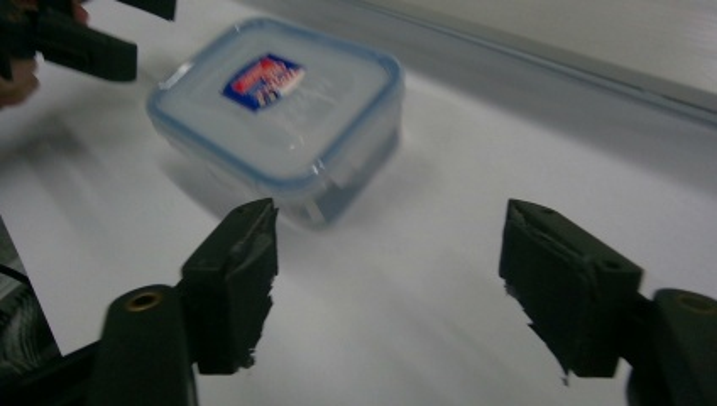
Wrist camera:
<question>Width across the container near 278,107, please.</question>
<answer>Approx. 121 mm.</answer>
<question>Estimate how far from the lens the container near 278,107 is.</question>
<answer>Approx. 172 mm.</answer>
